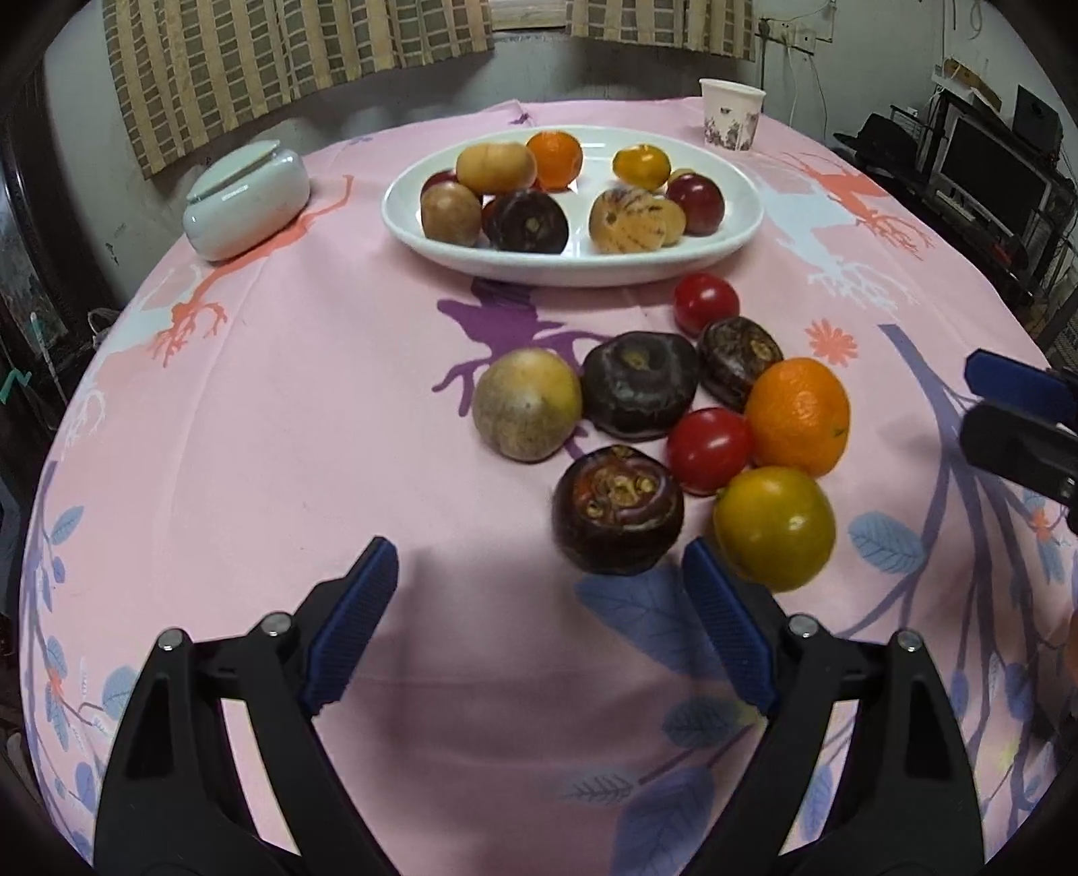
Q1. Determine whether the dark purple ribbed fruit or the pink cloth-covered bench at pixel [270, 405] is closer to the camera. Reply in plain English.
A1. The dark purple ribbed fruit is closer to the camera.

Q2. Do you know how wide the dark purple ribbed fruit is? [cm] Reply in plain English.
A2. Around 4.1 cm, I'd say.

